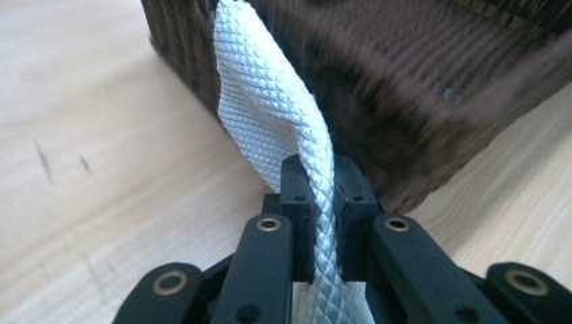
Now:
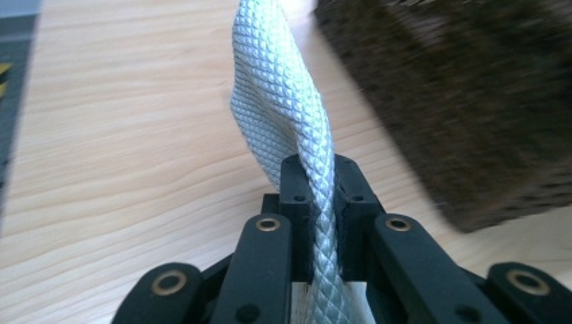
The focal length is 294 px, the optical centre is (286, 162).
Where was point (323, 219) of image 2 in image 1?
moved
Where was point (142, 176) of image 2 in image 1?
out of view
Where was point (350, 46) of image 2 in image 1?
[183, 67]
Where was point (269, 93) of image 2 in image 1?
moved
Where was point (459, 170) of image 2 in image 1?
hidden
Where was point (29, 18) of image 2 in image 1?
out of view
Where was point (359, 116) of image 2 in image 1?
[209, 142]
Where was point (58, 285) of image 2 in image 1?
out of view
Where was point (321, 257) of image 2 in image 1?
moved
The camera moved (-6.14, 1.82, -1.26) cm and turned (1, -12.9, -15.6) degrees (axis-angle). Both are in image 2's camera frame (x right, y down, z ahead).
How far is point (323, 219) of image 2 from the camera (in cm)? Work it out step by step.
Same point in image 1: it moved, so can't triangulate
Depth by eye ≈ 8.7 cm
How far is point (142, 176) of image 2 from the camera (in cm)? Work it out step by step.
Same point in image 1: out of view, so can't triangulate
Depth by eye ≈ 19.3 cm
